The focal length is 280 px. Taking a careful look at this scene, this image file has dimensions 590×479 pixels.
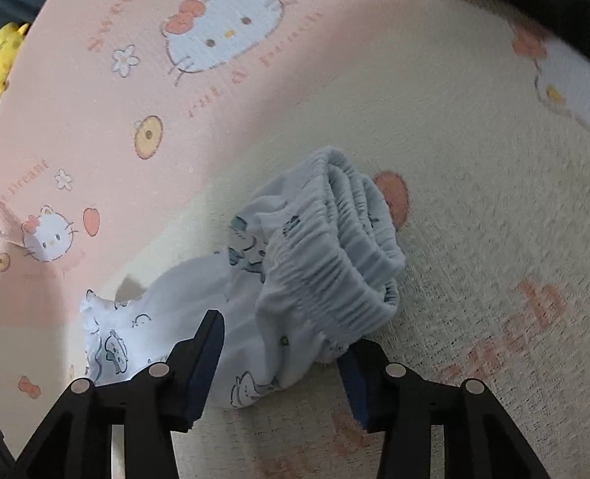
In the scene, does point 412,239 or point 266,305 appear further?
point 412,239

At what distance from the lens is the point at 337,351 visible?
102mm

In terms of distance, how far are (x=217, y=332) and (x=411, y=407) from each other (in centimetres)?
8.4

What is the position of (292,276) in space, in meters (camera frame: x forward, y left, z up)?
(0.097, 0.001, -0.013)

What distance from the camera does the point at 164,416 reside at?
0.062 metres

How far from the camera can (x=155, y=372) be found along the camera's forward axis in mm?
76

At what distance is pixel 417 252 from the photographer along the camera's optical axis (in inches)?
5.51

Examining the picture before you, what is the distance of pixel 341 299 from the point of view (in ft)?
0.313

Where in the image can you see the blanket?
(482, 201)

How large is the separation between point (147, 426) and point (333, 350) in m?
0.073

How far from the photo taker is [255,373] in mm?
130

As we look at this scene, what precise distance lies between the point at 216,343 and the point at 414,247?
111mm

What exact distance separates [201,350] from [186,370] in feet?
0.039

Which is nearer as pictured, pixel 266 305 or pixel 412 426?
pixel 412 426

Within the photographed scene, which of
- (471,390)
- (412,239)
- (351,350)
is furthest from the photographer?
(412,239)

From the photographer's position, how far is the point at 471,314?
108 mm

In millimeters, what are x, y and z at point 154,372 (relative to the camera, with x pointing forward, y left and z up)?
(75, 46, -44)

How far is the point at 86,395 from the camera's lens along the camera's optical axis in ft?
0.187
